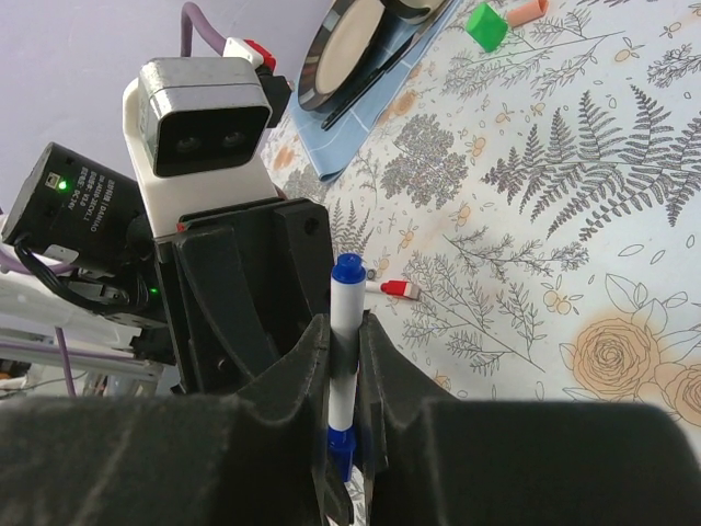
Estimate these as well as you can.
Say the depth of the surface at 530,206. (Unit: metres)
It's roughly 0.287m from the lens.
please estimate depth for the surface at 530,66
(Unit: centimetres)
About 32.7cm.
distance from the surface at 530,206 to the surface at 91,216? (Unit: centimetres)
I'd say 26.0cm.
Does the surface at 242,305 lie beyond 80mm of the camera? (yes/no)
Yes.
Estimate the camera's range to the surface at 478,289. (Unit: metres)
Its depth is about 0.301m.
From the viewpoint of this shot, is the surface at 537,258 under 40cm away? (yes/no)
Yes.
